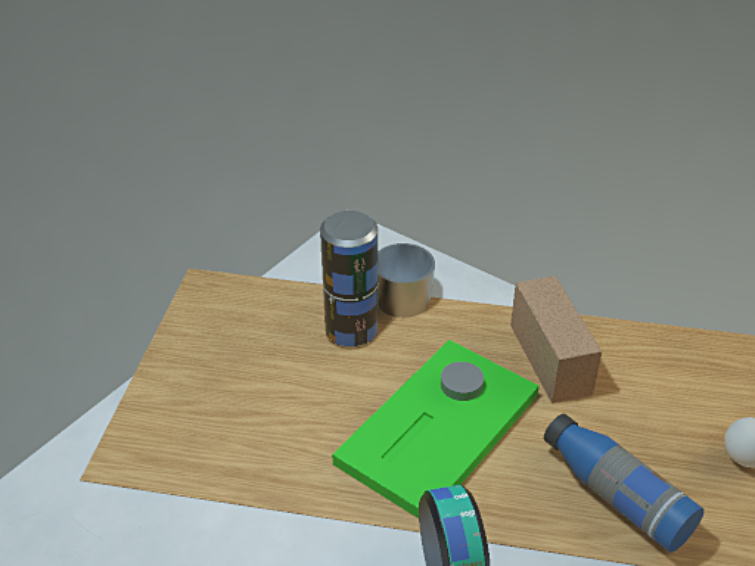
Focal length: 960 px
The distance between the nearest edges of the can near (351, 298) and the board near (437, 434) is 6.5 cm.
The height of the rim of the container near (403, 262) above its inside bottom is 4.6 cm.
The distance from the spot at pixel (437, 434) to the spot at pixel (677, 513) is 21.0 cm.
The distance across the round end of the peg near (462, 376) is 3.9 cm.
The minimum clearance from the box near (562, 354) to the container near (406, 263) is 8.3 cm.
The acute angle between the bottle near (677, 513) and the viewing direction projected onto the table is 40°.
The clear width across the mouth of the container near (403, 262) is 5.7 cm.
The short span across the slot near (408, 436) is 1.1 cm.
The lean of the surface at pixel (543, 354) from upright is 0°.
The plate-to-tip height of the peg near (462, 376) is 1.1 cm.
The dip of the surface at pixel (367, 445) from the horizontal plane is 0°.
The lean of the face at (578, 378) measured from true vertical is 0°.
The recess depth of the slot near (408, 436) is 0.4 cm.
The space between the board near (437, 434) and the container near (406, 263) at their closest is 5.5 cm.
